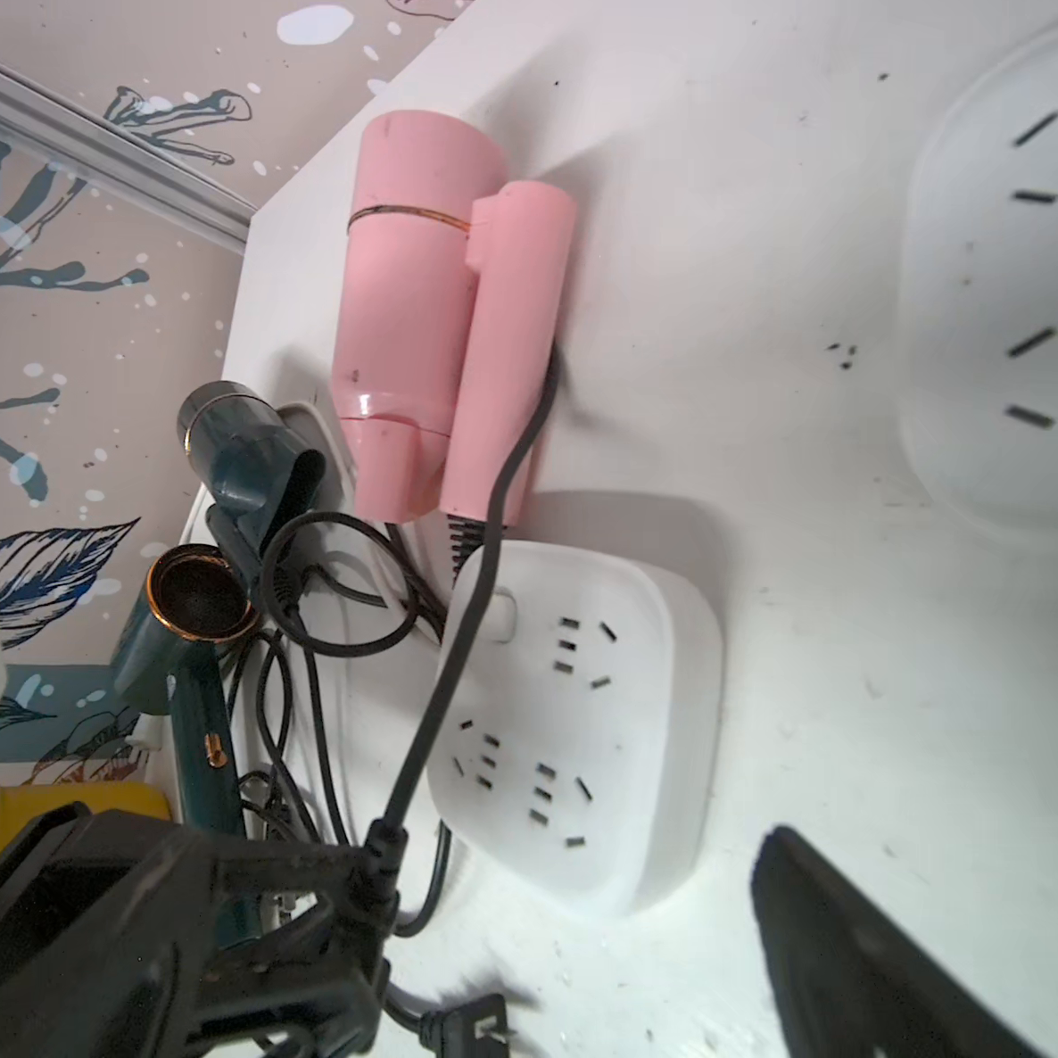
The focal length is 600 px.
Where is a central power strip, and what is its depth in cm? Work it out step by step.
Location: (574, 751)
Opposite edges: (535, 887), (646, 564)
Size in pixels = √((646 - 535)² + (887 - 564)²) = 342 px
Real size ≈ 9.5 cm
Depth = focal length × real size / size in pixels = 600 × 9.5 / 342 = 16.7 cm
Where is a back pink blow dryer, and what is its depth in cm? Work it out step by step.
Location: (461, 242)
Opposite edges: (341, 307), (551, 337)
Size in pixels = √((551 - 341)² + (337 - 307)²) = 212 px
Real size ≈ 9.2 cm
Depth = focal length × real size / size in pixels = 600 × 9.2 / 212 = 26.0 cm
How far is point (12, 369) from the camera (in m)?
0.555
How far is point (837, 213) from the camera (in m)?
0.176
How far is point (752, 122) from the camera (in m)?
0.201
